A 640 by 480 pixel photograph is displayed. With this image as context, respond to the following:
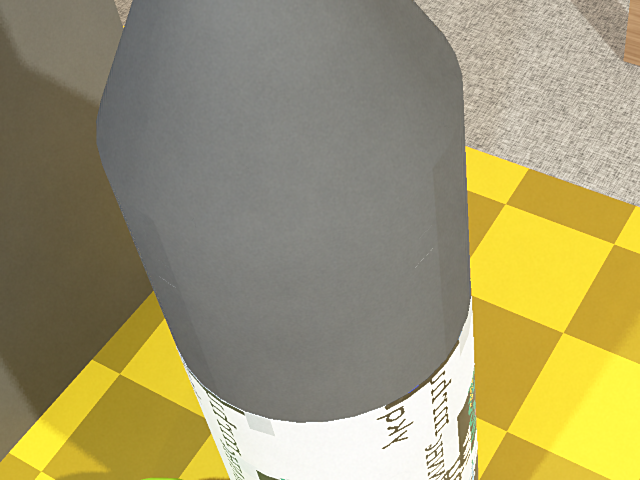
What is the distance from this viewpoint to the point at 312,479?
32.8 cm

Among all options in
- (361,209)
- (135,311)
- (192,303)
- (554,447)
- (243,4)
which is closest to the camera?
(243,4)

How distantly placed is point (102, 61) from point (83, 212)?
6.5cm

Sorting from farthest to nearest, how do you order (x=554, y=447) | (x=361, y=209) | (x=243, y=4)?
1. (x=554, y=447)
2. (x=361, y=209)
3. (x=243, y=4)

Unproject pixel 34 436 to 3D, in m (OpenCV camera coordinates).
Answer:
(-0.124, 0.085, 0.493)

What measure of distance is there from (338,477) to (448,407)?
0.038m

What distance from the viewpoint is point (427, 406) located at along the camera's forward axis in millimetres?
317

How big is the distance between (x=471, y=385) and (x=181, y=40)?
0.164 metres

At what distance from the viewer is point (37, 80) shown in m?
0.416

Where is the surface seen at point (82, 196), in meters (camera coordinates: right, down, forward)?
(-0.097, -0.018, 0.464)

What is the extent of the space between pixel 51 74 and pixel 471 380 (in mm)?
194

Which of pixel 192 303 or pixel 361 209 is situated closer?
pixel 361 209

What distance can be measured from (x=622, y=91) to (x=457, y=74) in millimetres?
1538

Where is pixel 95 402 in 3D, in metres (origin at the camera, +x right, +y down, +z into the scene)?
(-0.099, 0.072, 0.500)

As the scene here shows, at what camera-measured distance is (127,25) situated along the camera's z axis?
9.80 inches

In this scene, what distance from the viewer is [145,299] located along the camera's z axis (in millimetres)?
532

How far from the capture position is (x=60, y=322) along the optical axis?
484 millimetres

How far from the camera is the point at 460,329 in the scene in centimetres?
31.2

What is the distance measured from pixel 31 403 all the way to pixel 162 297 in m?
0.225

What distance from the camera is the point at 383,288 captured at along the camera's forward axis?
26.5 cm

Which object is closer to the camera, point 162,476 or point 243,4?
point 243,4

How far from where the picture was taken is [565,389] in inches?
18.68
